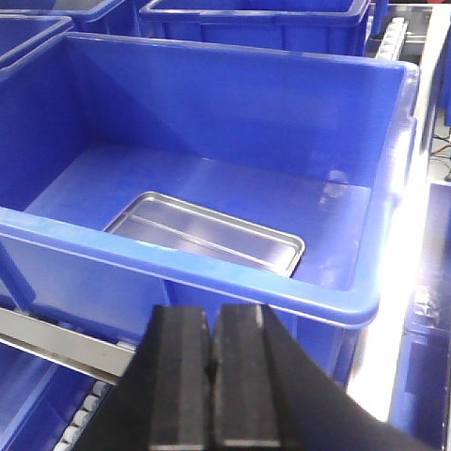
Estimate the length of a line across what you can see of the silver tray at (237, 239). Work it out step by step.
Actual size ≈ 23.6 cm
Edge pixels: (124, 210), (301, 256)
Size in the image = √((301 - 124)² + (256 - 210)²) = 183 px
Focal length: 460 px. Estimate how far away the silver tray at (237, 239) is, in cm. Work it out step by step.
Distance from the camera = focal length · actual size / size in the image = 460 · 23.6 / 183 = 59.3 cm
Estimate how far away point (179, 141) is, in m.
0.674
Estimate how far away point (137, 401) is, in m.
0.079
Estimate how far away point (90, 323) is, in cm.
46.0
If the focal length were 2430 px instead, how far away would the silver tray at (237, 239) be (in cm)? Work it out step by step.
Distance from the camera = focal length · actual size / size in the image = 2430 · 23.6 / 183 = 313.4 cm
